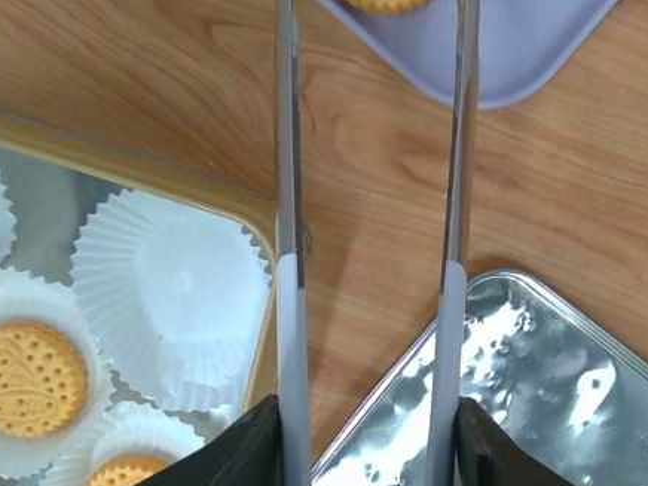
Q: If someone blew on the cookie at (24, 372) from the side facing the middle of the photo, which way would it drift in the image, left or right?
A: left
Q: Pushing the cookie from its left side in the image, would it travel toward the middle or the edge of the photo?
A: the middle
